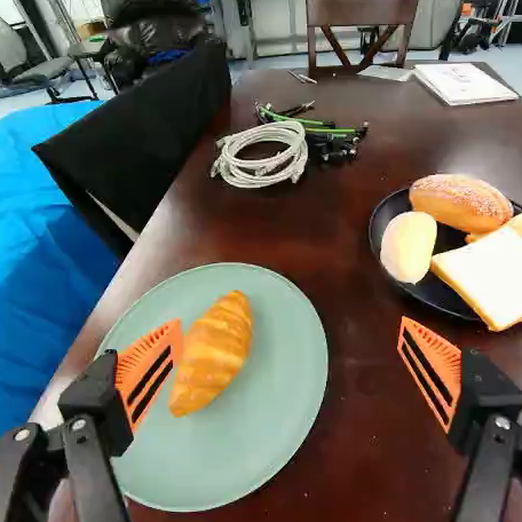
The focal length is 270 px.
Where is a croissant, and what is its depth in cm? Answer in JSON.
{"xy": [218, 339], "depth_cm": 27.9}
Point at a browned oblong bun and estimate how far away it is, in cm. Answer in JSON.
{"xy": [463, 202], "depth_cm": 36.2}
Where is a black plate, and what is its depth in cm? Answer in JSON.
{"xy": [432, 292], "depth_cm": 33.9}
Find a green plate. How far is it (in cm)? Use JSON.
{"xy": [203, 459], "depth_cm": 24.6}
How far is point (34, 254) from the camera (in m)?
0.78
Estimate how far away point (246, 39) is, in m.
3.24
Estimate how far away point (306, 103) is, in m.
0.72
